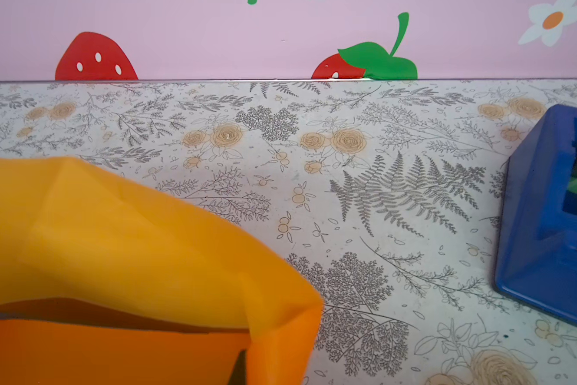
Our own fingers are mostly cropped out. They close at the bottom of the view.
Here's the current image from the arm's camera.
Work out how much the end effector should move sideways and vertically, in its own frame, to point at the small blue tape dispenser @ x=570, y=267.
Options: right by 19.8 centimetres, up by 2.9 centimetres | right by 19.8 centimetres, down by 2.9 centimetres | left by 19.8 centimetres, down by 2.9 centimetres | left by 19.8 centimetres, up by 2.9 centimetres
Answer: right by 19.8 centimetres, down by 2.9 centimetres
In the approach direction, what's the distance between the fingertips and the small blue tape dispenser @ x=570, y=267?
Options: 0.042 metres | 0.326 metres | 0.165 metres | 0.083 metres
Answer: 0.083 metres
